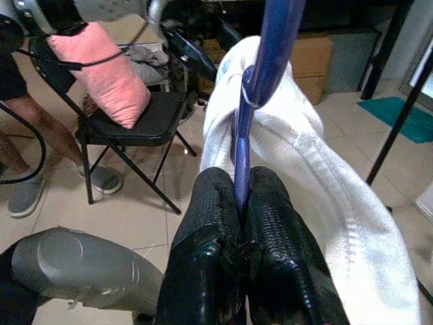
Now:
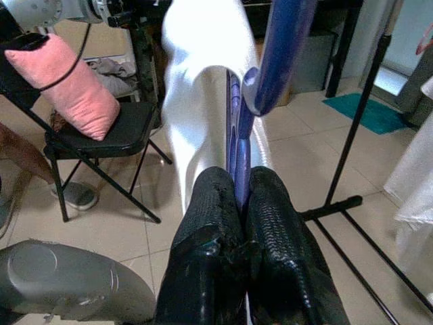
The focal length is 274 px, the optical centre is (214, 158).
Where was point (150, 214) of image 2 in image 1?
[171, 205]
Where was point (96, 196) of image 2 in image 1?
[121, 181]
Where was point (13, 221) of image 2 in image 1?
[42, 198]
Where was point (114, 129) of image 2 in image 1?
[142, 118]
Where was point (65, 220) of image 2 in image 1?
[90, 202]
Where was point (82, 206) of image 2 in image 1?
[107, 191]
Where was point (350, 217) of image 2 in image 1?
hidden
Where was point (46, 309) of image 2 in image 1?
[70, 295]
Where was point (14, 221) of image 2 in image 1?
[44, 198]
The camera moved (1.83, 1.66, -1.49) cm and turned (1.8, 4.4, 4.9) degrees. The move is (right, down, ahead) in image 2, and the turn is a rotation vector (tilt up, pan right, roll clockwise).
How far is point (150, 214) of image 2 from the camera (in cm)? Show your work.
Match in image 1: (171, 205)
Lens distortion: small
Corrected for the turn = (171, 205) rotated by (-1.8, -4.4, -4.9) degrees = (153, 219)
Parallax in y = 219 − 214 = 5 px, too small to triangulate
Estimated depth ≈ 110.5 cm
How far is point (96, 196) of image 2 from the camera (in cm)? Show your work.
Match in image 1: (121, 181)
Lens distortion: small
Corrected for the turn = (121, 181) rotated by (-1.8, -4.4, -4.9) degrees = (99, 200)
Parallax in y = 200 − 196 = 4 px, too small to triangulate
Estimated depth ≈ 125.4 cm
